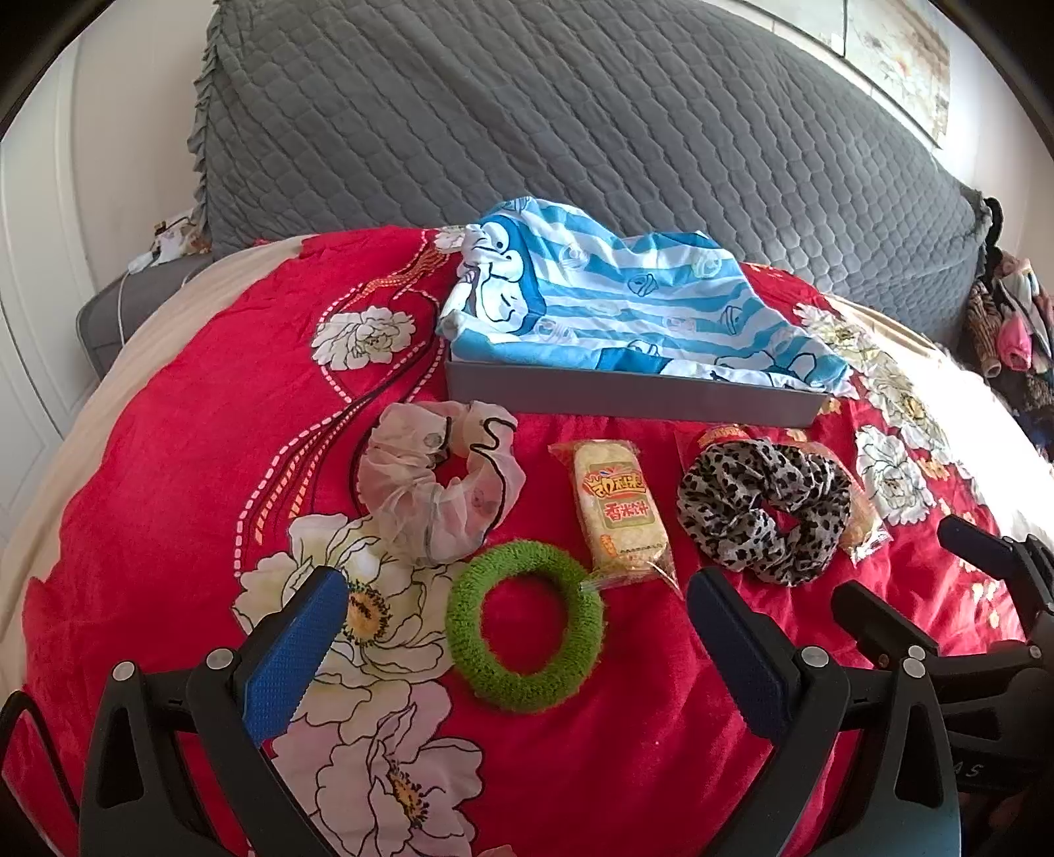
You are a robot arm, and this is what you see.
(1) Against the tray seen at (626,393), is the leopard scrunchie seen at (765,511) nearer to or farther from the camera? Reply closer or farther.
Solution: closer
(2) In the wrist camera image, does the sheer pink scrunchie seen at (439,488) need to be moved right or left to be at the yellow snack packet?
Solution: right
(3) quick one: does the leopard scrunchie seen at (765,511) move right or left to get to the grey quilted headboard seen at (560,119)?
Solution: left
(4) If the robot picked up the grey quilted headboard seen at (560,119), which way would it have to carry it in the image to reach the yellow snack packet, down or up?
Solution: down
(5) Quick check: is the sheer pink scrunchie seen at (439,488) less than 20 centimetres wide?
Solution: yep
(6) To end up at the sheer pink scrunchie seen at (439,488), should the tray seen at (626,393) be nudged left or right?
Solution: left
